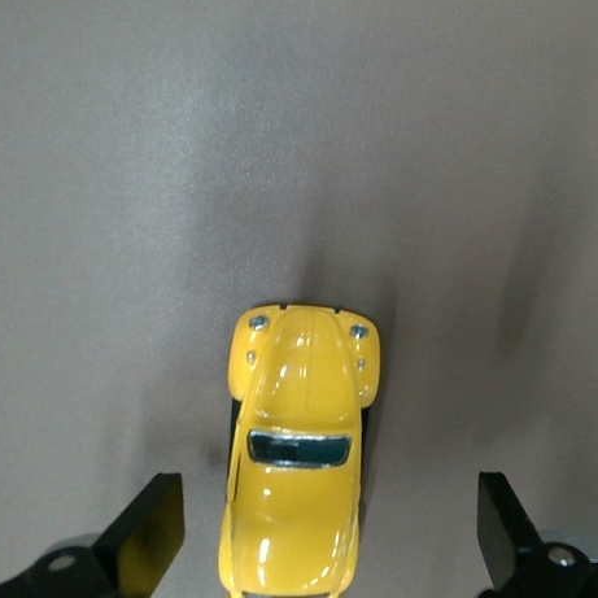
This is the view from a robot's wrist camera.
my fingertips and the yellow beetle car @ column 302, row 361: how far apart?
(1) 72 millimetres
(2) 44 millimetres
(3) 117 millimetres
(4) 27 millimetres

2

